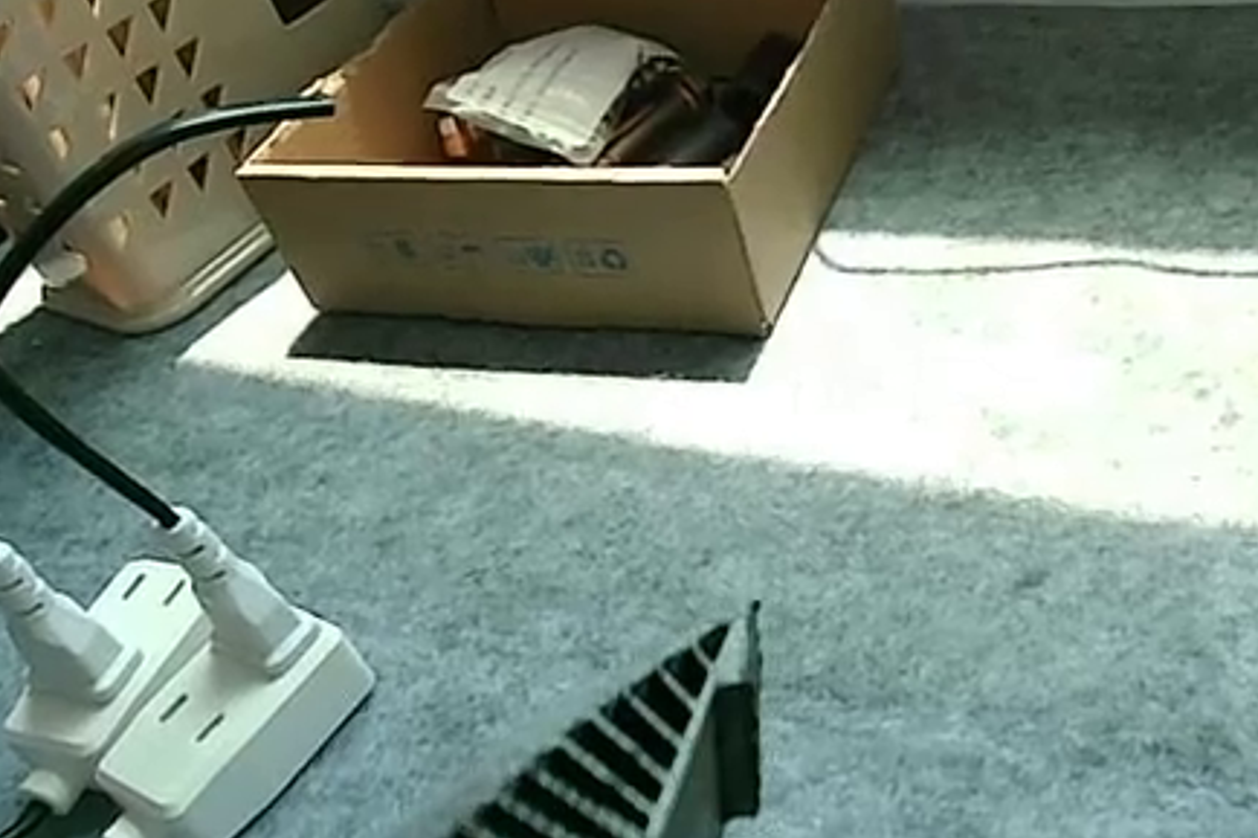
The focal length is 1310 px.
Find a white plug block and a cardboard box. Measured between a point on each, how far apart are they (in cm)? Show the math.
White plug block: pixel (224, 735), depth: about 25.7 cm
Cardboard box: pixel (386, 227), depth: about 35.4 cm
Difference in the image plane: about 11.5 cm
Depth difference = 35.4 - 25.7 = 9.7 cm
Distance = sqrt(difference in the image plane^2 + depth difference^2) = sqrt(11.5^2 + 9.7^2) = 15.0 cm
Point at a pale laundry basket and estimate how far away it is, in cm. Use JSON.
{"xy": [140, 4], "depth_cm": 36.7}
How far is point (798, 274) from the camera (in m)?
0.361
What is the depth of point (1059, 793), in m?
0.234
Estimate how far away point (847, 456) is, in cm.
30.7
